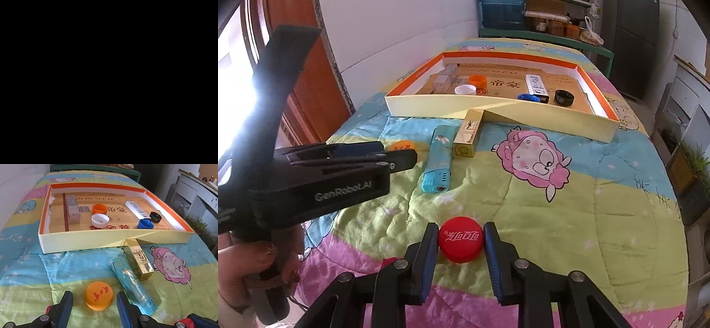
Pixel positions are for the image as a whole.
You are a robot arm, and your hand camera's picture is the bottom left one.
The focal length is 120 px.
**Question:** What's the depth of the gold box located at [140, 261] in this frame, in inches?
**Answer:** 5.9

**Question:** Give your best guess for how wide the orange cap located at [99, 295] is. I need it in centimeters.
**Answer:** 3.0

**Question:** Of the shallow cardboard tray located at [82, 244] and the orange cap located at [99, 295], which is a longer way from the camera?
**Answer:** shallow cardboard tray

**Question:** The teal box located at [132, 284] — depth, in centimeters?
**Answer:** 13.4

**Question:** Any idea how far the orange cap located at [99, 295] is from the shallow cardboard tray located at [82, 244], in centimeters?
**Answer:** 7.2

